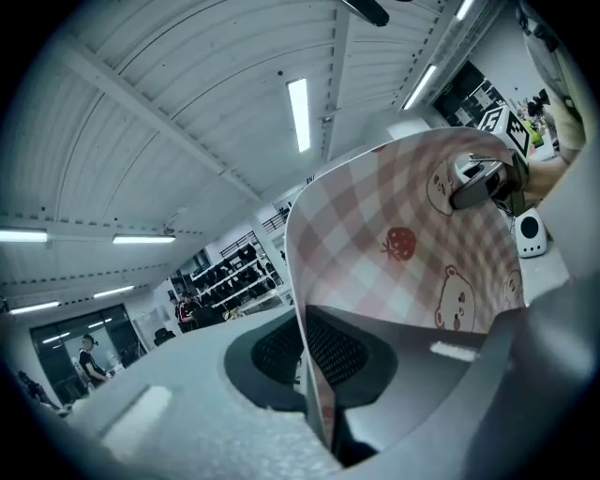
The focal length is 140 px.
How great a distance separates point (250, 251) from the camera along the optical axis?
103.38 inches

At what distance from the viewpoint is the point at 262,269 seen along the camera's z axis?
2.669 meters

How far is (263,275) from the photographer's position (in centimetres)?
268.5

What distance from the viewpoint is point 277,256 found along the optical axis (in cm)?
300.4

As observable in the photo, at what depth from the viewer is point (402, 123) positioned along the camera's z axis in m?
2.001

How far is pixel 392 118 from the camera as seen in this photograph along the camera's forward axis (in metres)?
2.104

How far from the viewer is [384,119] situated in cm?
226.4

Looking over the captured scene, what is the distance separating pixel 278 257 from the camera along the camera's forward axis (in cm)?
300.5
